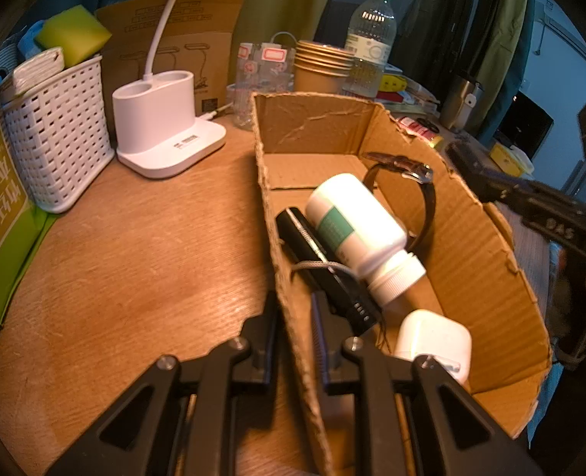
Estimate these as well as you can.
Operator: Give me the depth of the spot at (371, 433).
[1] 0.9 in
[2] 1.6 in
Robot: 2
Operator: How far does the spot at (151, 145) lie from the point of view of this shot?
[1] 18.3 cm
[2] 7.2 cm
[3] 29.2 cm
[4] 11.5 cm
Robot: 1
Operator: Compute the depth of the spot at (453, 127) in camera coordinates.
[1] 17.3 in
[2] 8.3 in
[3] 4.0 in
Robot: 1
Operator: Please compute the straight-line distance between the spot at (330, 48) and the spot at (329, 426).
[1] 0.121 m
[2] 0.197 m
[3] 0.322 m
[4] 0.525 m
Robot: 3
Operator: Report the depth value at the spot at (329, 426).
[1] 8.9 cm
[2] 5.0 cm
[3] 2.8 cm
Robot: 1
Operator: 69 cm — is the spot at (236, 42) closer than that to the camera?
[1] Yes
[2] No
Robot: 1
